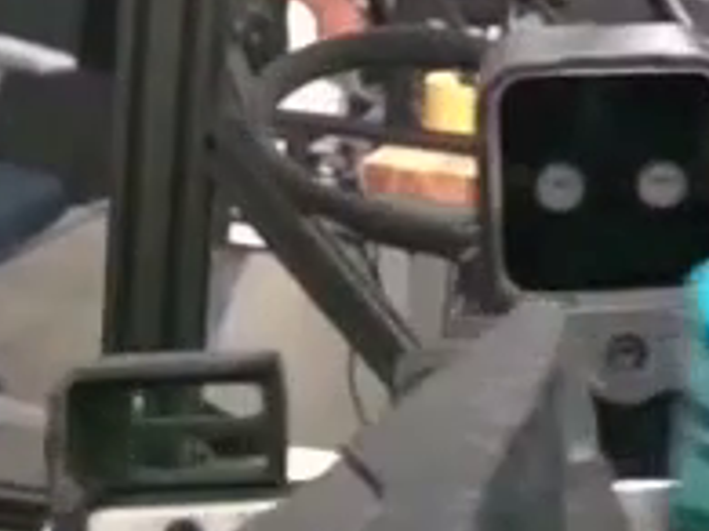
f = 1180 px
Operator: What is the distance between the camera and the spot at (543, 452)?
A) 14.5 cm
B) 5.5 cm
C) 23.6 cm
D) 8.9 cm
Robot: D
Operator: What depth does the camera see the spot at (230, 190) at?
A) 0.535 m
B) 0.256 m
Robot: A
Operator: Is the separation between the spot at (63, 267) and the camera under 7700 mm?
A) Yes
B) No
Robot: A
